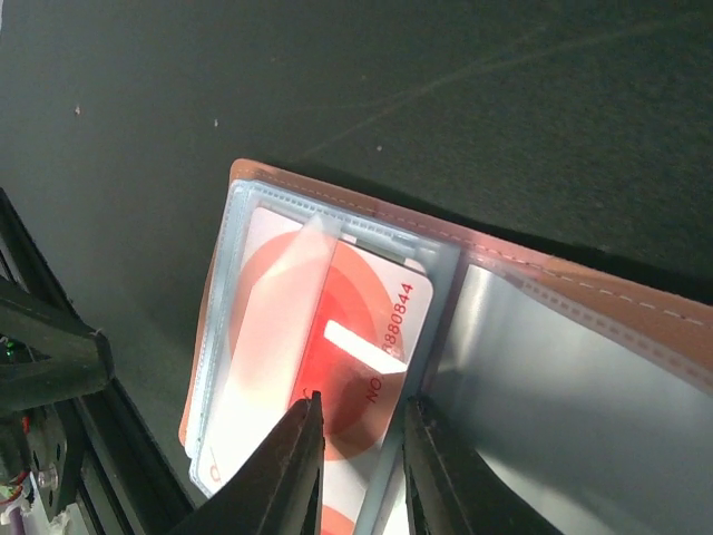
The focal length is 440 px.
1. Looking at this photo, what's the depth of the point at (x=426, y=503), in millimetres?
About 71 millimetres.
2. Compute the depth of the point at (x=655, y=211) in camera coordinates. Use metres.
That's 0.070 metres.
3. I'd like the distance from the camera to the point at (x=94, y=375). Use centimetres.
Estimated at 12.1 centimetres.
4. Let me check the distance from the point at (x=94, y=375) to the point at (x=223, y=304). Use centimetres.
The distance is about 4.1 centimetres.
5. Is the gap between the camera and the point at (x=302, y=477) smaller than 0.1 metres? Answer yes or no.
yes
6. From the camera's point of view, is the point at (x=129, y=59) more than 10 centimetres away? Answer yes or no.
yes
